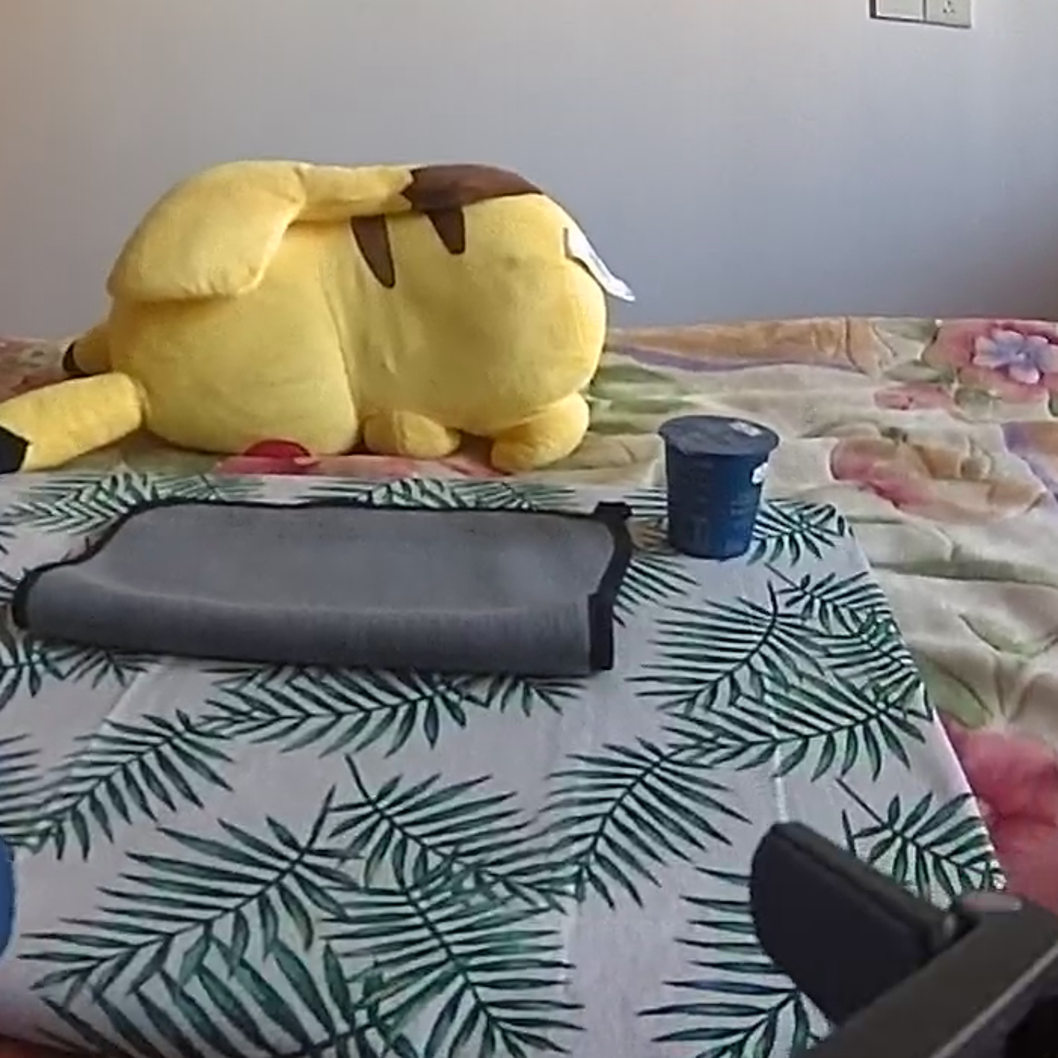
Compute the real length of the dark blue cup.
83 mm
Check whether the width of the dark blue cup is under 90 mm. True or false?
true
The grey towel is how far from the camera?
576 mm
